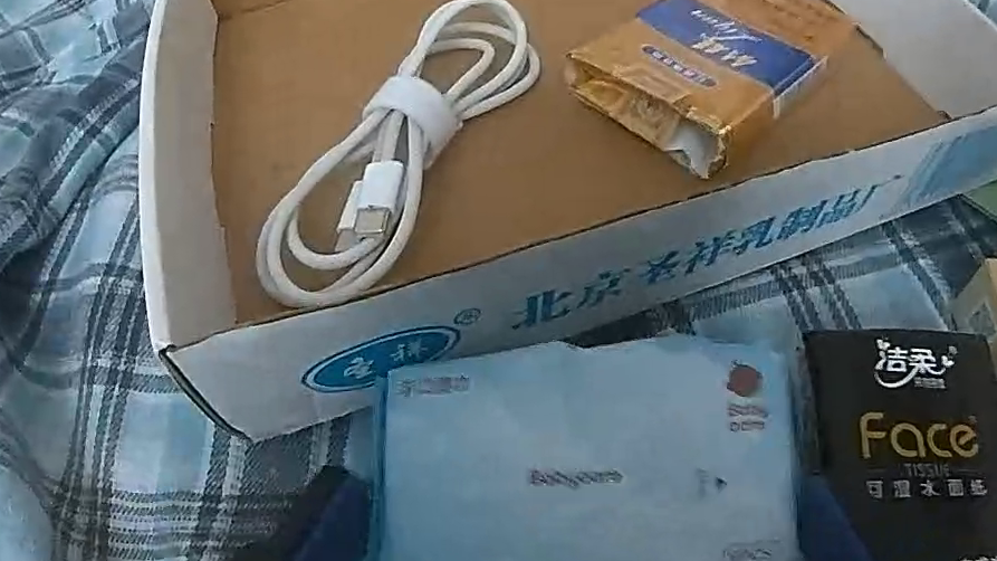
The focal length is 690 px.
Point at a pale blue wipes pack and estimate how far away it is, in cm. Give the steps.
Location: (636, 468)
Endpoints: (379, 476), (795, 462)
Size in pixels = sqrt((795 - 379)**2 + (476 - 462)**2) = 416 px
True size ~ 7.1 cm
Depth = focal length * true size / size in pixels = 690 * 7.1 / 416 = 11.8 cm
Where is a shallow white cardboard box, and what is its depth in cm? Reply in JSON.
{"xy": [270, 378], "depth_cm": 11.5}
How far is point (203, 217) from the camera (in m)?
0.150
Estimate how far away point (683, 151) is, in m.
0.184
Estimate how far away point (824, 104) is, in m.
0.207
